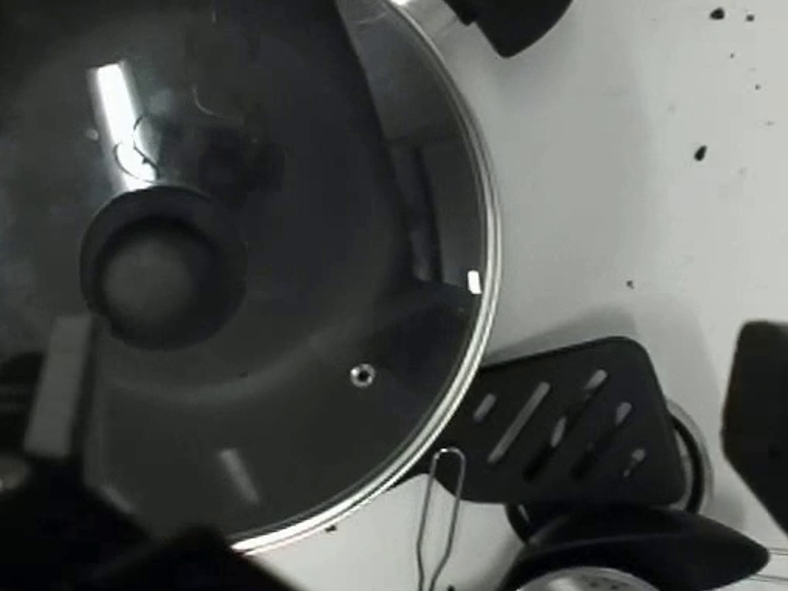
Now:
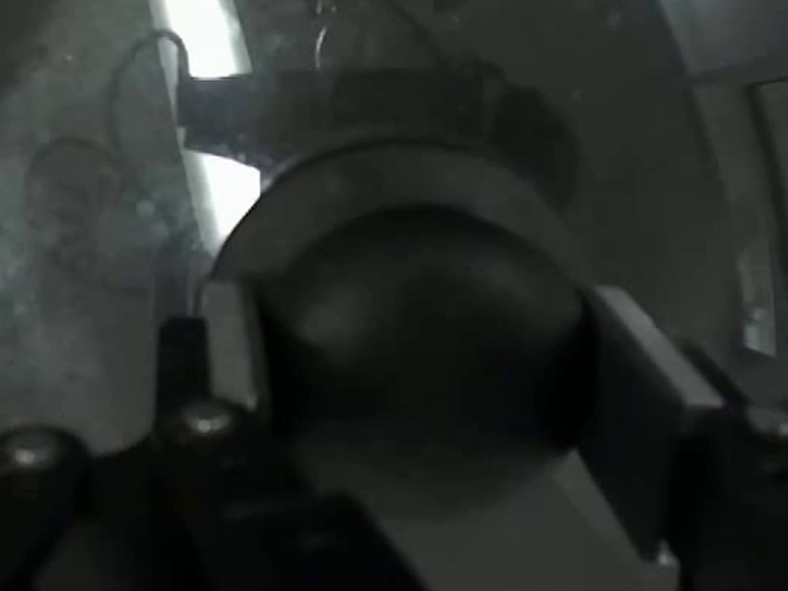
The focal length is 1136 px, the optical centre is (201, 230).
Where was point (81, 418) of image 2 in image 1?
[30, 324]
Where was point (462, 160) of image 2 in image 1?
[189, 210]
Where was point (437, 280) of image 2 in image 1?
[167, 260]
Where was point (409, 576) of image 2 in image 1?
on the gripper
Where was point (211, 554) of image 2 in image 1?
on the gripper
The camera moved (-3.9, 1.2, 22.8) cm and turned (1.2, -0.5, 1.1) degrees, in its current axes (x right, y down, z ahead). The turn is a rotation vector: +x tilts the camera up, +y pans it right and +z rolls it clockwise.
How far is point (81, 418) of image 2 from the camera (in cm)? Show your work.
Same point in image 1: (30, 324)
Lens distortion: small
Corrected for the turn = (30, 324) rotated by (-1.2, 0.5, -1.1) degrees = (42, 351)
Disparity in y = 351 − 418 = -67 px
Pixels from centre = 351 − 230 = 121 px
Depth = (focal length × move down − pixels from centre × move ahead) ÷ disparity = (1136 × 1.2 − 121 × 22.8) ÷ (-67) = (1363.2 − 2758.8) ÷ (-67) = -1395.6 ÷ (-67) = 20.8 cm
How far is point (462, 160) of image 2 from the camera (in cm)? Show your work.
Same point in image 1: (189, 210)
Lens distortion: small
Corrected for the turn = (189, 210) rotated by (-1.2, 0.5, -1.1) degrees = (199, 234)
Disparity in x = 199 − 462 = -263 px
Pixels from centre = 199 − 201 = -2 px
Depth = (focal length × move right − pixels from centre × move ahead) ÷ disparity = (1136 × (-3.9) − (-2) × 22.8) ÷ (-263) = (-4430.4 − (-45.6)) ÷ (-263) = -4384.8 ÷ (-263) = 16.7 cm
